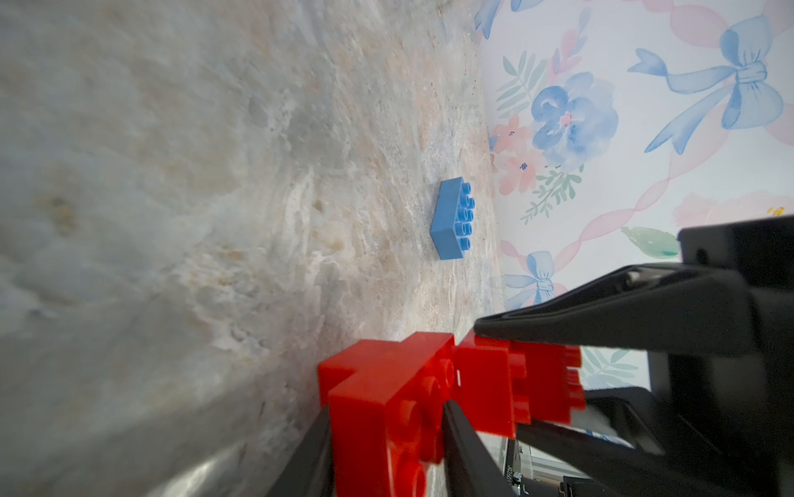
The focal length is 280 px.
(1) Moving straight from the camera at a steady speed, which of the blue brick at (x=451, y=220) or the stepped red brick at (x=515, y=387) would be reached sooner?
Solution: The stepped red brick.
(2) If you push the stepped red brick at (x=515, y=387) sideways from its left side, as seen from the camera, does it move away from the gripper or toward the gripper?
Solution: Away from the gripper.
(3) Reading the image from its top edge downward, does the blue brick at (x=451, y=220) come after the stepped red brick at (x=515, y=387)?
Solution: No.
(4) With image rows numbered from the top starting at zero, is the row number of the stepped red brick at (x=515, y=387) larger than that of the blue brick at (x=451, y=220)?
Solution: Yes.
